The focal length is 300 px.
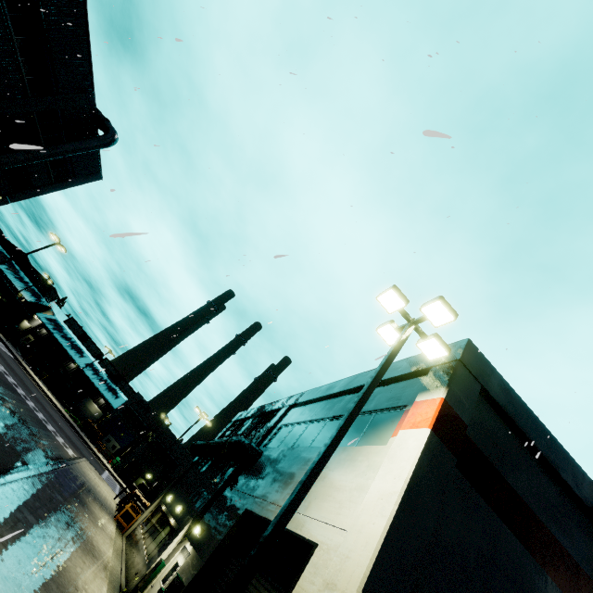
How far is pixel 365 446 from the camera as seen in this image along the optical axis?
8.52m

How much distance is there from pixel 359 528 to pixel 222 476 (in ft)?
36.8

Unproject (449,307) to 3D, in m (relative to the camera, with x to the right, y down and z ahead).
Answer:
(3.92, 0.27, 7.58)

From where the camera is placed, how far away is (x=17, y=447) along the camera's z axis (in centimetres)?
1430

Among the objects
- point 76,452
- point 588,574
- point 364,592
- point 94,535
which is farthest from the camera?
point 76,452

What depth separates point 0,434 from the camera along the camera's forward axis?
13.7 m

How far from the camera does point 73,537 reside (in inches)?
444

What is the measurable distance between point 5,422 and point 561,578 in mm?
23194

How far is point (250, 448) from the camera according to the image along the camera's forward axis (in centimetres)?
1423

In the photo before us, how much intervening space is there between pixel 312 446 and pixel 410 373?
185 inches

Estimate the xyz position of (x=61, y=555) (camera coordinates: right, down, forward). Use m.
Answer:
(-7.37, 8.13, 9.30)

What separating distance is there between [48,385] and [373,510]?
223 ft

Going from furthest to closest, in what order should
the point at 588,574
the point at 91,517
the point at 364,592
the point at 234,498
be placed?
the point at 91,517
the point at 234,498
the point at 588,574
the point at 364,592

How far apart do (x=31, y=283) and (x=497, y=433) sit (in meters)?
76.8

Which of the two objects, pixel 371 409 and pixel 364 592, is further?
pixel 371 409

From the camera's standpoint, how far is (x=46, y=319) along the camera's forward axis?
58688 mm

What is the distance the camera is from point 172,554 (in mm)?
11852

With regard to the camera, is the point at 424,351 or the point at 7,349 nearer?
the point at 424,351

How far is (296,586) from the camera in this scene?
6.07 meters

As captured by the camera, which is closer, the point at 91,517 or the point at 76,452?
the point at 91,517

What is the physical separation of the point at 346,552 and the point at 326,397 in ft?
27.7

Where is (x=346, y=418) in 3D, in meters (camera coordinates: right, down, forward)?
(1.04, 2.56, 6.22)

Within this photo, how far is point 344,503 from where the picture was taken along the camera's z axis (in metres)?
7.13
